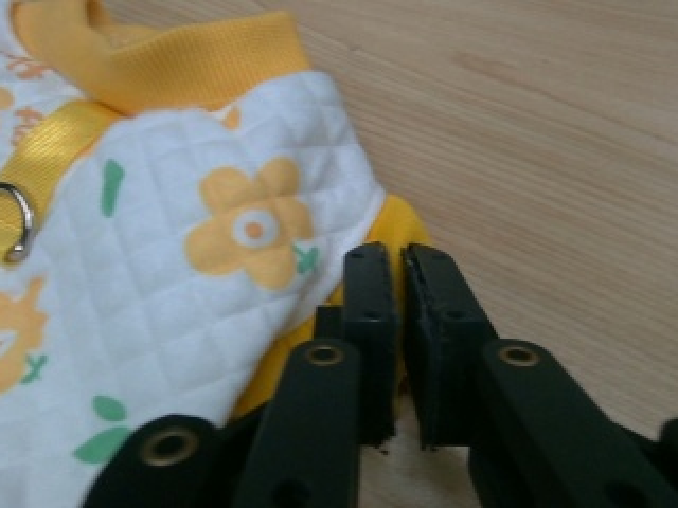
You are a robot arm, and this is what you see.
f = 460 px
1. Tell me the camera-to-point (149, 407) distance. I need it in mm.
Looks like 86mm.
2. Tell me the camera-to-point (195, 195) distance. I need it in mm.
Looks like 99mm.
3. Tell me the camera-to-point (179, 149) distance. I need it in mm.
Looks like 111mm.
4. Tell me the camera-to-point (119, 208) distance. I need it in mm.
Looks like 103mm.
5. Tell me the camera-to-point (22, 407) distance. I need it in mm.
Looks like 92mm.
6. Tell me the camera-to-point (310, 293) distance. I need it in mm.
Looks like 97mm.
